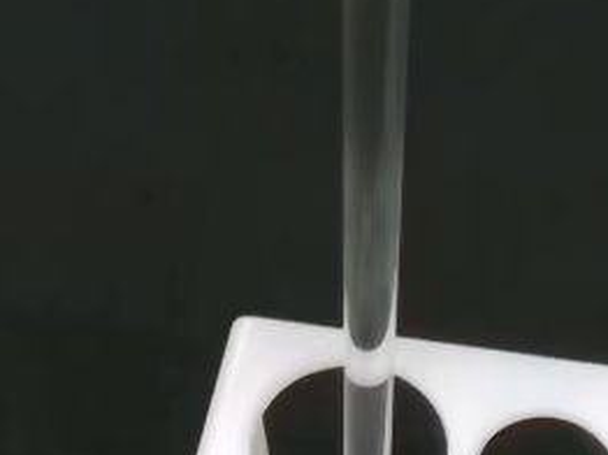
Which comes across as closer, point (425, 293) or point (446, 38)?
point (425, 293)

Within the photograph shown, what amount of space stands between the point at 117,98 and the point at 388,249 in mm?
191

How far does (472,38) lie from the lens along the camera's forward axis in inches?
15.35

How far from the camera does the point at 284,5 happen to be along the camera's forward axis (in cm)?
40.3

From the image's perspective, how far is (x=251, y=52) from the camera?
0.392 metres

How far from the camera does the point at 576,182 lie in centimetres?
35.8

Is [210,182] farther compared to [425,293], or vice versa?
[210,182]

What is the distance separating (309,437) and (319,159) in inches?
5.96

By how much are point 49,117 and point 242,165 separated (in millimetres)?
56

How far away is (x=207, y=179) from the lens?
0.367m

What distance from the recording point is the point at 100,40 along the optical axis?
39.9 centimetres

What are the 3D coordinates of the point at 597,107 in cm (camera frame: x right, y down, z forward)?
(7.7, -3.1, 37.2)

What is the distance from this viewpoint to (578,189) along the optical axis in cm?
35.7

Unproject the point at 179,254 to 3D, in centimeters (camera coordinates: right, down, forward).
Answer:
(-3.1, 0.7, 35.3)

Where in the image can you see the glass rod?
(377, 131)

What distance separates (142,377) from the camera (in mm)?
332
